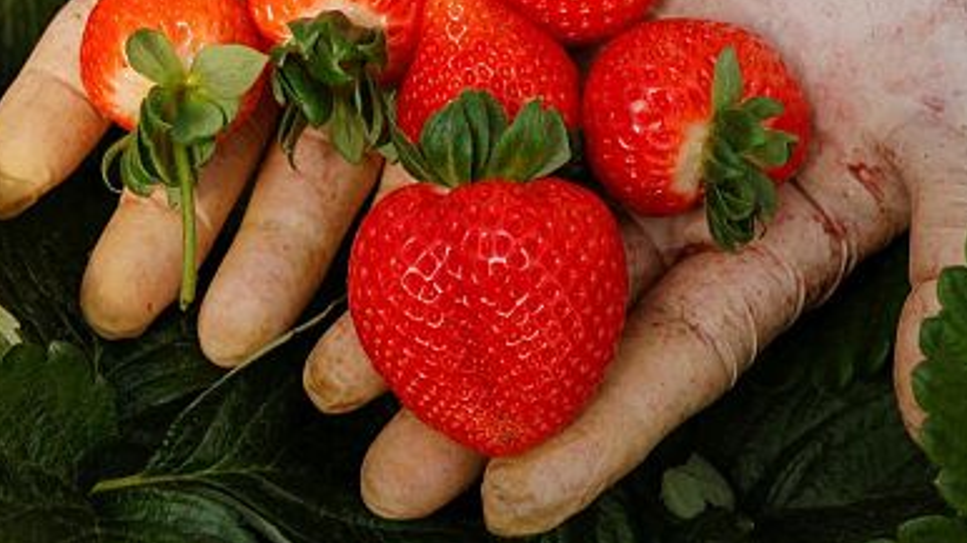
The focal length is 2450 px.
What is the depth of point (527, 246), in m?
0.497
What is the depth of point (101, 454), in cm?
54.1
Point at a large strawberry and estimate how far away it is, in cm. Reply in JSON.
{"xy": [489, 281], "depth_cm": 49.5}
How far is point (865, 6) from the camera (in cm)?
57.9
